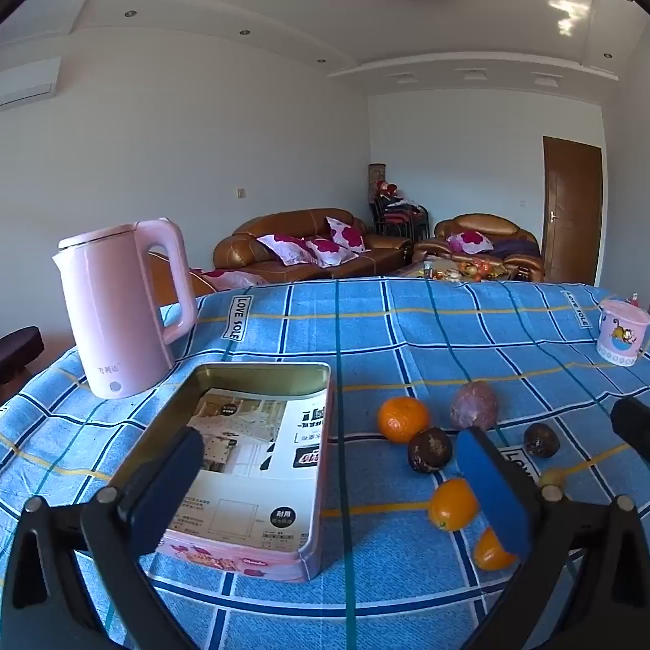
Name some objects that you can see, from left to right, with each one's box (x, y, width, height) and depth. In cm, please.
pink electric kettle: [54, 219, 143, 179], 31.9 cm
brown leather sofa: [148, 252, 69, 54], 109.9 cm
pink floral pillow: [192, 270, 76, 22], 145.3 cm
brown leather sofa: [214, 208, 198, 75], 234.6 cm
pink floral pillow: [258, 234, 58, 32], 231.5 cm
pink floral pillow: [306, 238, 52, 30], 257.9 cm
pink floral pillow: [327, 217, 41, 36], 308.6 cm
orange fruit: [378, 396, 52, 48], 24.9 cm
dark brown round fruit: [408, 428, 44, 46], 22.1 cm
brown leather sofa: [414, 214, 132, 68], 322.5 cm
orange fruit: [428, 478, 52, 54], 16.8 cm
pink floral pillow: [448, 230, 46, 25], 307.6 cm
dark brown round fruit: [451, 381, 47, 50], 23.9 cm
orange fruit: [474, 528, 44, 43], 13.5 cm
dark brown round fruit: [524, 423, 36, 35], 21.1 cm

